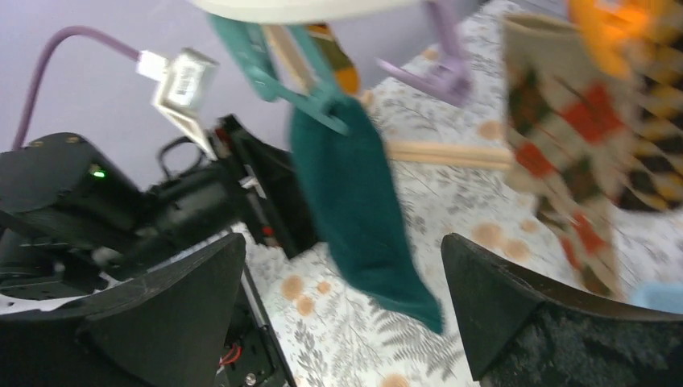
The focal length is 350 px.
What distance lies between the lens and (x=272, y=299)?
55.7 cm

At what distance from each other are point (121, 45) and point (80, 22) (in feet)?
0.166

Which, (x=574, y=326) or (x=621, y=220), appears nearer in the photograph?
(x=574, y=326)

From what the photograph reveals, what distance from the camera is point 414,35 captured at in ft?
2.398

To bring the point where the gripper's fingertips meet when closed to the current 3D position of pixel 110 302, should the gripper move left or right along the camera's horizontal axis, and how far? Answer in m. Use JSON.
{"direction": "left", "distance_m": 0.050}

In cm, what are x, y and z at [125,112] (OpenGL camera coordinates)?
(-35.4, 13.7, -55.6)

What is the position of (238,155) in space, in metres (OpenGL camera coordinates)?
(-0.076, 0.030, -0.248)

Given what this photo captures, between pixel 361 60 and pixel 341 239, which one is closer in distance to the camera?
pixel 341 239

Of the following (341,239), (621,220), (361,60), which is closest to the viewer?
(341,239)

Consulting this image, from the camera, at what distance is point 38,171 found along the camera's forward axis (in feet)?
0.644

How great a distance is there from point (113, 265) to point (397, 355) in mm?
344

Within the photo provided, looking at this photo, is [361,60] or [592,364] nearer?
[592,364]

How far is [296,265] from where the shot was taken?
57.0 centimetres

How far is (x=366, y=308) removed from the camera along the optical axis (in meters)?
0.493

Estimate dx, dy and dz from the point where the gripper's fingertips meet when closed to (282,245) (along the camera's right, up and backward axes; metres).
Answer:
(-0.045, -0.017, -0.107)

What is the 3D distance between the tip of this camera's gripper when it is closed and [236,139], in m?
0.116

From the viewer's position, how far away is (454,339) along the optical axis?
0.434 metres

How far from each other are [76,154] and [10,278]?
123 millimetres

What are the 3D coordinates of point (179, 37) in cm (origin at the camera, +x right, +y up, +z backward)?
(-25.2, 24.3, -52.4)

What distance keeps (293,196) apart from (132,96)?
0.445 metres

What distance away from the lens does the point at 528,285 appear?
3.43 inches

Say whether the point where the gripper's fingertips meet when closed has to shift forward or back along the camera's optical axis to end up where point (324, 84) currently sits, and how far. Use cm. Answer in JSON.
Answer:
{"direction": "forward", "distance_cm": 2.4}

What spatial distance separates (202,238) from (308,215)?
3.47 inches

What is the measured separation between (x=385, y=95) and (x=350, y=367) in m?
0.485

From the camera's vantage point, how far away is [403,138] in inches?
24.18

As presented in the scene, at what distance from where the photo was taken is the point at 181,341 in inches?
3.66

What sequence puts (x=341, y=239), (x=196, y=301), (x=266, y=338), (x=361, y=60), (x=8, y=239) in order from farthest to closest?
(x=361, y=60)
(x=266, y=338)
(x=8, y=239)
(x=341, y=239)
(x=196, y=301)
